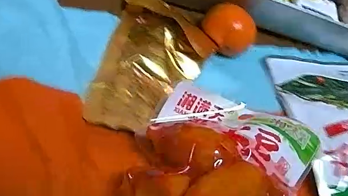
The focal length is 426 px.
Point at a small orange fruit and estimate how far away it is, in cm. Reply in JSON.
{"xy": [228, 29], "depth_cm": 24.8}
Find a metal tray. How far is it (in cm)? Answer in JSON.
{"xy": [335, 36], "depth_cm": 28.0}
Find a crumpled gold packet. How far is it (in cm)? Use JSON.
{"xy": [140, 69], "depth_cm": 21.2}
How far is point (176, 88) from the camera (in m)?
0.198
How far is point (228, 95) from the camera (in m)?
0.236
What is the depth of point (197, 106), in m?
0.192
